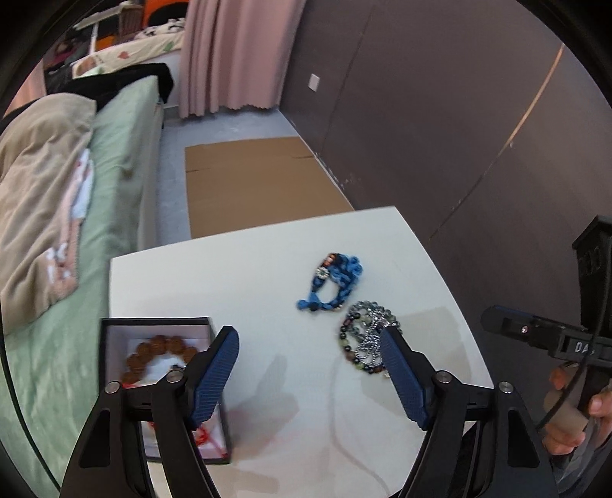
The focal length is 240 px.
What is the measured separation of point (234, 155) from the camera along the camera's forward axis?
1071mm

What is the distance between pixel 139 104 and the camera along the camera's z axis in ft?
1.547

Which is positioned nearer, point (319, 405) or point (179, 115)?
point (319, 405)

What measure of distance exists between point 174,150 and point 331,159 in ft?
2.763

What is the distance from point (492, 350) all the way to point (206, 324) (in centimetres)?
76.7

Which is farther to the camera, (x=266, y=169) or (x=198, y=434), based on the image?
(x=266, y=169)

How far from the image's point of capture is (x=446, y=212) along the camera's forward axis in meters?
0.619

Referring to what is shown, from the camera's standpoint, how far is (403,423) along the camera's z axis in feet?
0.672

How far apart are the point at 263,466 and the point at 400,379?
176 mm

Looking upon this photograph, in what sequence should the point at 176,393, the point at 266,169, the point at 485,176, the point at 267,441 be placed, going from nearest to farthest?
1. the point at 176,393
2. the point at 267,441
3. the point at 485,176
4. the point at 266,169

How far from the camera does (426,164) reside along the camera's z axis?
2.075ft

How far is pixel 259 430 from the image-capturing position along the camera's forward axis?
17.8 cm

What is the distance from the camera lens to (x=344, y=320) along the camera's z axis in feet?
0.839

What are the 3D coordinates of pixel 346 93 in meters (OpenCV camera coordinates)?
(0.175, -0.775, 0.837)

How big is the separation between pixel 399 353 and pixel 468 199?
652mm

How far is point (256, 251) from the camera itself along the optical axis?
281 millimetres

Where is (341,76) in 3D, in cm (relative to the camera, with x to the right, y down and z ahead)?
(15.7, -88.2, 82.4)
